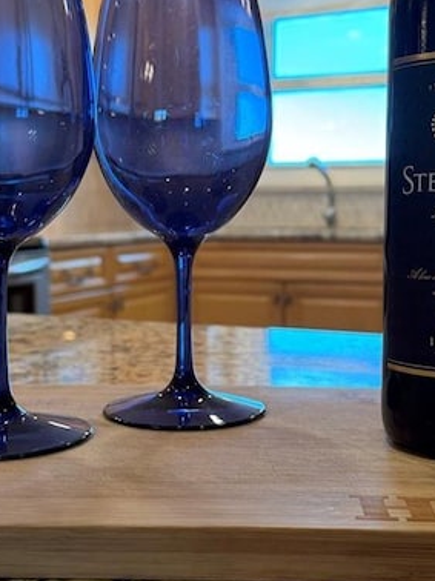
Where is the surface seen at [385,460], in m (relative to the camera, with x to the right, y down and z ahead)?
(0.08, 0.08, 0.43)

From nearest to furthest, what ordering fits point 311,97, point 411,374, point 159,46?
point 411,374 < point 159,46 < point 311,97

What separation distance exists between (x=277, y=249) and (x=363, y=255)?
0.35 metres

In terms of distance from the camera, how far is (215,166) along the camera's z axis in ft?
1.75

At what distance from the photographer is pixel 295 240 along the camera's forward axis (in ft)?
11.8

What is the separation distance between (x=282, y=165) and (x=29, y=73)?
13.7 ft

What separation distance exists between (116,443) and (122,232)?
11.9 ft

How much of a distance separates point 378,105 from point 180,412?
4107mm

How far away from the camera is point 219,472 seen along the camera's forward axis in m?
0.40

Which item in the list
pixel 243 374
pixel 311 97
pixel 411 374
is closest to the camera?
pixel 411 374

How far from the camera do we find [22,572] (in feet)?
1.13

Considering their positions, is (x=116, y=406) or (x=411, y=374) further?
(x=116, y=406)

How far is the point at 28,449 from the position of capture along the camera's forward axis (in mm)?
441

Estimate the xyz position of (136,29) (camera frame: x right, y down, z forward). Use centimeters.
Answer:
(-5, -15, 52)

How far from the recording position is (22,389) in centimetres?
62

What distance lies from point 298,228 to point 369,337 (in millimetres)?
3566

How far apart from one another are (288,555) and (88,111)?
0.85 feet

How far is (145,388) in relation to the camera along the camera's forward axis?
616 millimetres

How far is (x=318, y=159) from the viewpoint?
14.8 ft

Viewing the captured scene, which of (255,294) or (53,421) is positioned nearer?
(53,421)

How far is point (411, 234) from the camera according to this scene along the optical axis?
0.42 m

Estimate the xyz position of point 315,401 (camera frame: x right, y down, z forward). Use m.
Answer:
(0.06, 0.07, 0.55)

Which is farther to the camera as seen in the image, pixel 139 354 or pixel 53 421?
pixel 139 354
